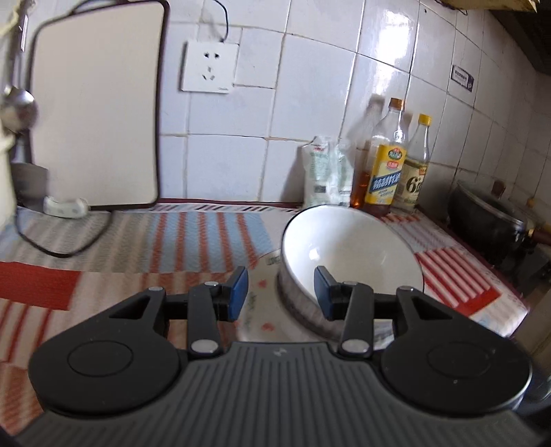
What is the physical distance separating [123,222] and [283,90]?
365mm

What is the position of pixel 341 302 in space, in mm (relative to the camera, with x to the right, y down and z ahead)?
(27, 38, 102)

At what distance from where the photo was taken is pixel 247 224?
0.436 m

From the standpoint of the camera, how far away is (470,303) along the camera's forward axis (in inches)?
12.33

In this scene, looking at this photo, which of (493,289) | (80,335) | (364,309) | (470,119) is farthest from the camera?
(470,119)

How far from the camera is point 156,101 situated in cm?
35.3

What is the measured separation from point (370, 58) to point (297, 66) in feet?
0.535

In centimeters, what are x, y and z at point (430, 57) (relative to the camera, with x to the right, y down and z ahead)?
(37.2, -38.3, 46.0)

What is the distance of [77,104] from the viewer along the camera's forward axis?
305 millimetres

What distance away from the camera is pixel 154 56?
0.320 metres

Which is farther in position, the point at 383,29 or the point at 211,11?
the point at 383,29

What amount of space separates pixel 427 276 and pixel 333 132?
333mm

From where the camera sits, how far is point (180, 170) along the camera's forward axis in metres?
0.456

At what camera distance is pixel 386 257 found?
0.197 m

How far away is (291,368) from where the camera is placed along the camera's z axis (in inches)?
2.10

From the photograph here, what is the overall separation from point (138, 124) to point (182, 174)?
0.435 feet

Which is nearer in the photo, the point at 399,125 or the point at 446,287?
the point at 446,287

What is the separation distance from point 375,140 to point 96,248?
548 millimetres

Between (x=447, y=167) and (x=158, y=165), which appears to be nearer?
(x=158, y=165)

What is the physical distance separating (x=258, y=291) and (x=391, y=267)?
129 millimetres

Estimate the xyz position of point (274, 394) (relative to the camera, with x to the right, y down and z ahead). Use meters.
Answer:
(-0.001, 0.039, 0.045)

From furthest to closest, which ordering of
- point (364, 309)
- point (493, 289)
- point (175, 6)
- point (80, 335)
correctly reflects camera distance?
point (493, 289)
point (175, 6)
point (364, 309)
point (80, 335)

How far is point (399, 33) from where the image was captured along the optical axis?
416 mm
